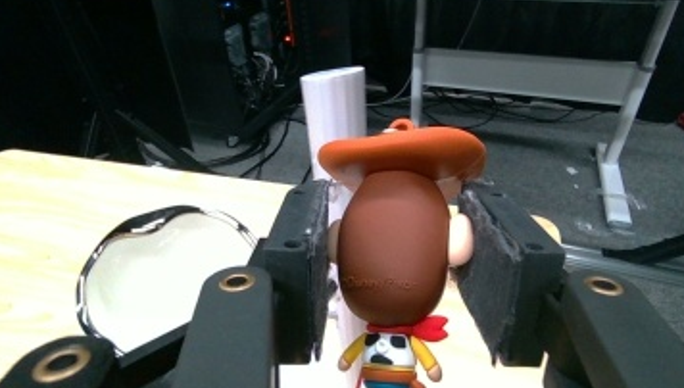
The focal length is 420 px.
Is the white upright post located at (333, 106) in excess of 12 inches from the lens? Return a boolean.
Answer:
False
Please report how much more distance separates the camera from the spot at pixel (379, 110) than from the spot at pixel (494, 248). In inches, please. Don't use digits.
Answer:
Seventy-six inches.
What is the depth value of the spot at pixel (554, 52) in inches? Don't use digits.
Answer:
Sixty-seven inches.
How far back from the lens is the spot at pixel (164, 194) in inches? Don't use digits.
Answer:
Twenty-one inches.
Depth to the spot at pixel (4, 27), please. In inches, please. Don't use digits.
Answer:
Forty-seven inches.
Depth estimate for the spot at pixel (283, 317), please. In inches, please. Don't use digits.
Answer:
Three inches.
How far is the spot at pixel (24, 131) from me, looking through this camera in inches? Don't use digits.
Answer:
Fifty inches.
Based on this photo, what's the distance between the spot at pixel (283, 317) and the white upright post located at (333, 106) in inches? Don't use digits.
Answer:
Three inches.
